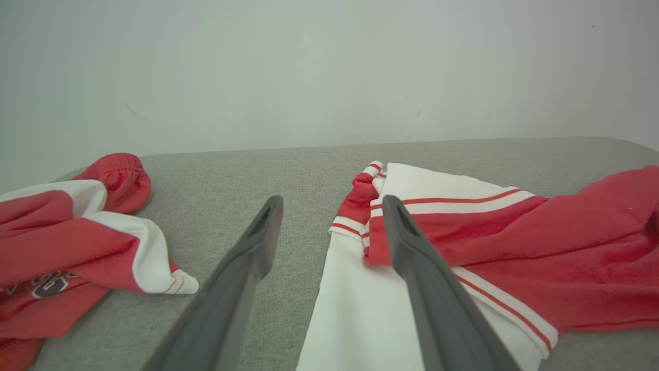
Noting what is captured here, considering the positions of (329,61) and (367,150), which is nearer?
(367,150)

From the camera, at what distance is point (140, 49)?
1.356ft

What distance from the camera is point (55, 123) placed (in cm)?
44.1

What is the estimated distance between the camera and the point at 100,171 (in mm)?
217

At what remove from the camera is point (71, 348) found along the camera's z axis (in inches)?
5.24

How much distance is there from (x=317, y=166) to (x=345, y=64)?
259mm

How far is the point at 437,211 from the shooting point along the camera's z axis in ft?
0.585

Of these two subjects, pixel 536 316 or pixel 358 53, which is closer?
pixel 536 316

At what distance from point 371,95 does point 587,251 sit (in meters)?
0.413

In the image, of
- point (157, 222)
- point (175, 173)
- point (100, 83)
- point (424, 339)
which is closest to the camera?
point (424, 339)

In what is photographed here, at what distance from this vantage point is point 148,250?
0.533 feet

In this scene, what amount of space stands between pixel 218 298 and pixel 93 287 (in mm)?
156

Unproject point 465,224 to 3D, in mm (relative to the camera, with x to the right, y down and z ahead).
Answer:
(99, 33, 178)

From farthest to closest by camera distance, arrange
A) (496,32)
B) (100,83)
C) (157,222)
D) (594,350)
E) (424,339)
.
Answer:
(496,32)
(100,83)
(157,222)
(594,350)
(424,339)

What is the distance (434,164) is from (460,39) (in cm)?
31.9

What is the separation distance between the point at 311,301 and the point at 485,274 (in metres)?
0.115

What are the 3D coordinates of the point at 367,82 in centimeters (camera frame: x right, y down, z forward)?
(7.9, -18.8, 49.5)

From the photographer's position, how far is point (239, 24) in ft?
1.377

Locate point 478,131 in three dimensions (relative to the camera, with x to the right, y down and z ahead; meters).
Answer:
(0.352, -0.110, 0.582)

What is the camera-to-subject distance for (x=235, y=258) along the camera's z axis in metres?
0.075

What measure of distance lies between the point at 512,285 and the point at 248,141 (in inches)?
18.74

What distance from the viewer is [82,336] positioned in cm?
13.9

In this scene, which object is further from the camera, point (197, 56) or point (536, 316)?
point (197, 56)
